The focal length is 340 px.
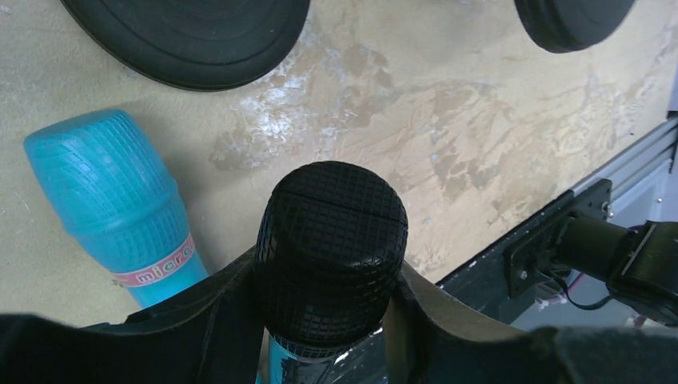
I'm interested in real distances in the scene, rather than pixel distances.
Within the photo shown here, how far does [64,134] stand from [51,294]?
92 millimetres

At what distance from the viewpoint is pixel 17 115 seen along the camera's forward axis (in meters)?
0.14

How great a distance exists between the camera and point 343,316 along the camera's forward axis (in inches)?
3.83

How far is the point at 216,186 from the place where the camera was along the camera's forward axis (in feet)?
0.62

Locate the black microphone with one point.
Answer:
(330, 241)

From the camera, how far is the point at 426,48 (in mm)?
236

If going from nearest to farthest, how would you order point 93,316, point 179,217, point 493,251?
point 179,217 < point 93,316 < point 493,251

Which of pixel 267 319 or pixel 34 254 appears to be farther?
pixel 34 254

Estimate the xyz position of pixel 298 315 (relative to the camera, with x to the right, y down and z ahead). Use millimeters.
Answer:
(-13, 34, 98)

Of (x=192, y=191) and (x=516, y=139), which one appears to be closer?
(x=192, y=191)

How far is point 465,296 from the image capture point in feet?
1.13

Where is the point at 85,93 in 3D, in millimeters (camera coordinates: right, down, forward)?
(-113, -45, 149)

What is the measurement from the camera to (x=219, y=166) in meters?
0.19

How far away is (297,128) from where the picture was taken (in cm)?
20.4

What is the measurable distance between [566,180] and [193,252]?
15.91 inches

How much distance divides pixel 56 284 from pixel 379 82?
0.21m

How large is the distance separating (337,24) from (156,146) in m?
0.12

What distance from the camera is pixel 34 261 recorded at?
0.515 ft
